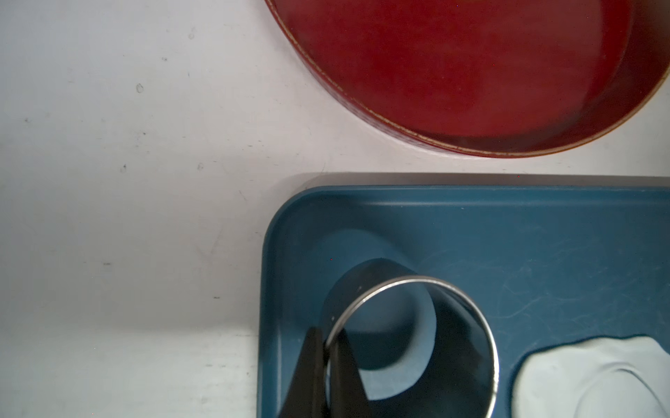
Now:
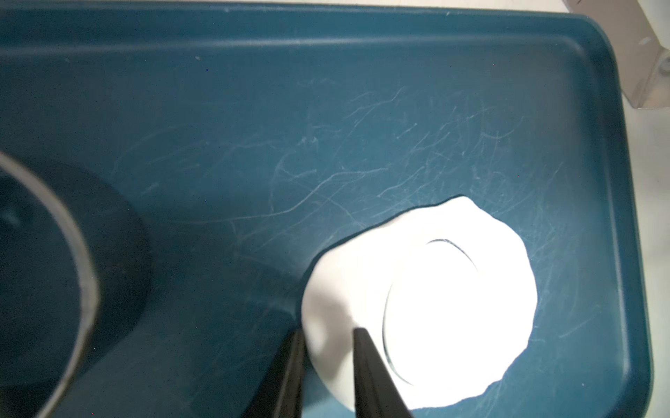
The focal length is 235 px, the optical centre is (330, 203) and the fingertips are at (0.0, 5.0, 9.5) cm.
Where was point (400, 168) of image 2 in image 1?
[591, 301]
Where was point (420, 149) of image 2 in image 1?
[609, 289]
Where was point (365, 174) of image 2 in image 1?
[563, 301]
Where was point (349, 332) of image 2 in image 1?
out of view
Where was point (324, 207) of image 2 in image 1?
[532, 320]
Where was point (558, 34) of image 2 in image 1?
out of view
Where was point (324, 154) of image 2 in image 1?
[535, 281]
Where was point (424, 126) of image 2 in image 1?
[613, 271]
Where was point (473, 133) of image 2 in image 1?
[658, 283]
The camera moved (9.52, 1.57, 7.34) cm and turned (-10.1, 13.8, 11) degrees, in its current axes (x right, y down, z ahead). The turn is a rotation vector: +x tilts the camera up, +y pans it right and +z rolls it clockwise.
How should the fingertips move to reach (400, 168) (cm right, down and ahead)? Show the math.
In image 1: (591, 301)
Lens distortion: small
Without the rotation = (591, 301) rotated by (10.1, -13.8, -11) degrees = (491, 207)
Parallax in x = 491 - 400 = 91 px
Pixels from centre = 491 - 330 = 161 px
Depth = (focal length × move right - pixels from centre × move ahead) / parallax = (235 × 9.52 - 161 × 7.34) / 91 = (2237.2 - 1181.74) / 91 = 1055.46 / 91 = 11.6 cm
Right of the camera = (x - centre x) × depth / focal length = (400 - 330) × 11.6 / 235 = 3.5 cm
Down from the camera = (y - centre y) × depth / focal length = (168 - 203) × 11.6 / 235 = -1.7 cm
Offset = (right, down, depth) - fingertips = (3.5, -1.7, 11.6) - (0.0, 5.0, 9.5) = (3.5, -6.7, 2.1) cm
Between the fingers? no
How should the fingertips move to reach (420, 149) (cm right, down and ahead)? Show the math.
In image 1: (609, 289)
Lens distortion: small
Without the rotation = (609, 289) rotated by (10.1, -13.8, -11) degrees = (502, 195)
Parallax in x = 502 - 420 = 82 px
Pixels from centre = 502 - 330 = 172 px
Depth = (focal length × move right - pixels from centre × move ahead) / parallax = (235 × 9.52 - 172 × 7.34) / 82 = (2237.2 - 1262.48) / 82 = 974.72 / 82 = 11.9 cm
Right of the camera ≈ 4.6 cm
Down from the camera ≈ -2.6 cm
Offset = (right, down, depth) - fingertips = (4.6, -2.6, 11.9) - (0.0, 5.0, 9.5) = (4.6, -7.6, 2.4) cm
Between the fingers? no
